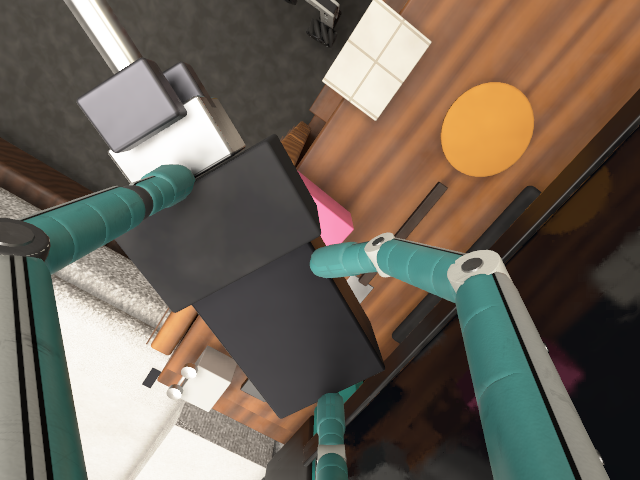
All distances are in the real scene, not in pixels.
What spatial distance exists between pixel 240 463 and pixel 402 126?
3.494ft

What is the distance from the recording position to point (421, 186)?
0.599m

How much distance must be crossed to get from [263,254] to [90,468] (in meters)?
1.579

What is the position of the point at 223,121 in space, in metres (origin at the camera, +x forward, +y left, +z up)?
(0.179, 0.047, 0.058)

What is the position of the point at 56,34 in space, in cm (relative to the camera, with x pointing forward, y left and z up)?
(129.0, 93.0, 72.5)

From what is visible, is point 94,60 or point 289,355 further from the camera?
point 94,60

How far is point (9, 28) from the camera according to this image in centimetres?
128.5

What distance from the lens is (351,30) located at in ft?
4.172

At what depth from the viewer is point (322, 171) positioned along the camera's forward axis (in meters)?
0.592

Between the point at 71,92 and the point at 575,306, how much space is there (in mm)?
1661

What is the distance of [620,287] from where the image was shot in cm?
33.7

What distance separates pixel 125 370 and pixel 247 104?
0.995 metres

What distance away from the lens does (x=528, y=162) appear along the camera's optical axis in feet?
1.910

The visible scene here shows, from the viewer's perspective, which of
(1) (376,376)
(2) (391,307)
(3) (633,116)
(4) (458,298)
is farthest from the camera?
(2) (391,307)

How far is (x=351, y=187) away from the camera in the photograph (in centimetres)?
60.1

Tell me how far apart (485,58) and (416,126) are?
131mm

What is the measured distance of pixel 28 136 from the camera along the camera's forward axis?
142.0 centimetres

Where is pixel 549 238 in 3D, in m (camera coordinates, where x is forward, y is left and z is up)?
(0.447, -0.281, 0.002)

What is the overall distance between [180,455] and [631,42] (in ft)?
4.536

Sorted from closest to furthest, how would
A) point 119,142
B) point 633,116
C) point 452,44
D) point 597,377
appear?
1. point 119,142
2. point 597,377
3. point 633,116
4. point 452,44

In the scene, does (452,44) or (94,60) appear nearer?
(452,44)

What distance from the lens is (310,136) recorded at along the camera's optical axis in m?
1.346

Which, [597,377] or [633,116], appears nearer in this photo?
[597,377]
